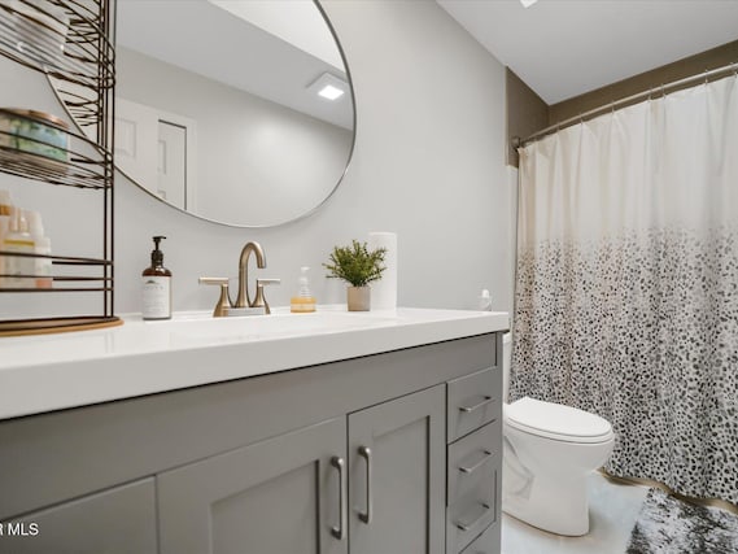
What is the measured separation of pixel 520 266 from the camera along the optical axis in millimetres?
2406

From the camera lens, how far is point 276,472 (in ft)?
1.93

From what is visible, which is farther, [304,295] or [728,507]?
[728,507]

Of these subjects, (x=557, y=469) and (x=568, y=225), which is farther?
(x=568, y=225)

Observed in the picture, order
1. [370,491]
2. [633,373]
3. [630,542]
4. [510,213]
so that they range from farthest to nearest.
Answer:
[510,213] > [633,373] > [630,542] > [370,491]

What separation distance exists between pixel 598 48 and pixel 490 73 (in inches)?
23.0

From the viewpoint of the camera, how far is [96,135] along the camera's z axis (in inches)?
35.3

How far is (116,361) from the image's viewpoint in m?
0.43

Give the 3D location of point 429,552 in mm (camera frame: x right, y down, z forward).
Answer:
(139, 625, 859)

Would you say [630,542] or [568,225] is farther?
[568,225]

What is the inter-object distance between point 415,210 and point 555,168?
1.10 m

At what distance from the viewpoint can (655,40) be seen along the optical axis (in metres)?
2.02

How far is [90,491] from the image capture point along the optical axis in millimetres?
428

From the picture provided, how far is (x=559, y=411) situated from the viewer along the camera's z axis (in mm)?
1667

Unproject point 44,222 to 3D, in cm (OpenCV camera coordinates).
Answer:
(-69, -12, 81)

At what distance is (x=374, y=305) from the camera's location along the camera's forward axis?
1349mm

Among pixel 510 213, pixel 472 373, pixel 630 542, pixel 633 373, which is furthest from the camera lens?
pixel 510 213

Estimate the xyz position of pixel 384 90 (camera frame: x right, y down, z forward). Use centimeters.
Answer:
(7, -77, 156)

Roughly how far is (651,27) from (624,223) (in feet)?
3.29

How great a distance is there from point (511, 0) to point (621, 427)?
2177 mm

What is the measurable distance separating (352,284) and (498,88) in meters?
1.72

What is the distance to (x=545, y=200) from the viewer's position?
2305 millimetres

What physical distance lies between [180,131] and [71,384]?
2.72 feet
